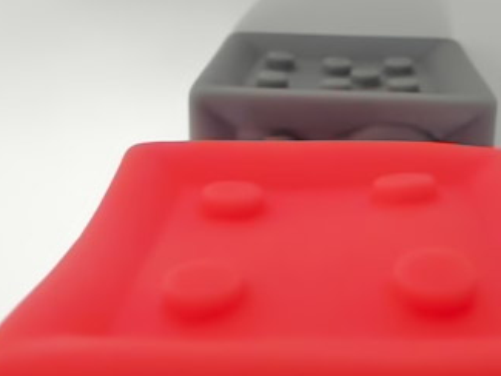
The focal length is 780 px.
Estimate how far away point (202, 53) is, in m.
0.184
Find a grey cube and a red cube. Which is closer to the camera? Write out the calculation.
Grey cube: pixel (268, 87), depth ≈ 14.7 cm
Red cube: pixel (278, 322), depth ≈ 6.6 cm
Depths: 6.6 < 14.7
Closer: red cube
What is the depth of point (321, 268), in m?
0.075
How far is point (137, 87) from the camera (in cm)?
18.7
